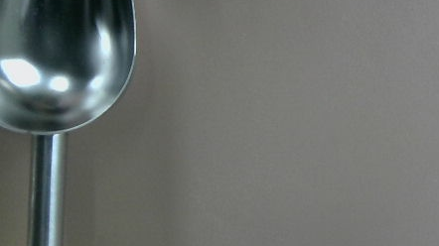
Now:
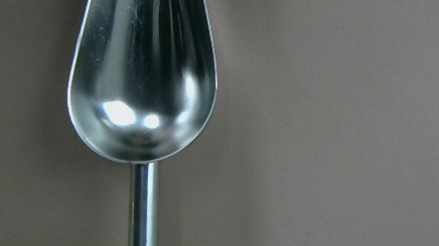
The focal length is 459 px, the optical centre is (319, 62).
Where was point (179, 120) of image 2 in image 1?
[92, 85]
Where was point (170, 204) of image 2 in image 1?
[82, 172]
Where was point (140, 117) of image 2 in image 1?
[46, 78]
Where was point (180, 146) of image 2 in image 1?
[92, 115]
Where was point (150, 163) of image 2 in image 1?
[55, 134]
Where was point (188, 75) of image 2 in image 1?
[103, 32]
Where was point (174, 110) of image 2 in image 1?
[86, 72]
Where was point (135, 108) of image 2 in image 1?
[40, 67]
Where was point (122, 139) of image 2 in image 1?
[23, 103]
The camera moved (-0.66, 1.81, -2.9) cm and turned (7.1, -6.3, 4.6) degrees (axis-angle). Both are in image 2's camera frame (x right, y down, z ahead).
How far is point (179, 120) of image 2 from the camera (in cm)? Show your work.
Same point in image 1: (92, 85)
Lens distortion: small
Corrected for the turn = (92, 85) rotated by (-7.1, 6.3, -4.6) degrees = (153, 156)
Parallax in y = 156 - 120 = 36 px
Pixels from centre = 156 - 62 = 94 px
Depth = (focal length * move down - pixels from centre * move ahead) / parallax = (459 * 1.81 - 94 * (-2.9)) / 36 = (830.79 - (-272.6)) / 36 = 1103.39 / 36 = 30.6 cm
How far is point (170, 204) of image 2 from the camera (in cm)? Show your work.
Same point in image 1: (82, 172)
Lens distortion: small
Corrected for the turn = (82, 172) rotated by (-7.1, 6.3, -4.6) degrees = (146, 244)
Parallax in y = 244 - 204 = 40 px
Pixels from centre = 244 - 62 = 182 px
Depth = (focal length * move down - pixels from centre * move ahead) / parallax = (459 * 1.81 - 182 * (-2.9)) / 40 = (830.79 - (-527.8)) / 40 = 1358.59 / 40 = 34.0 cm
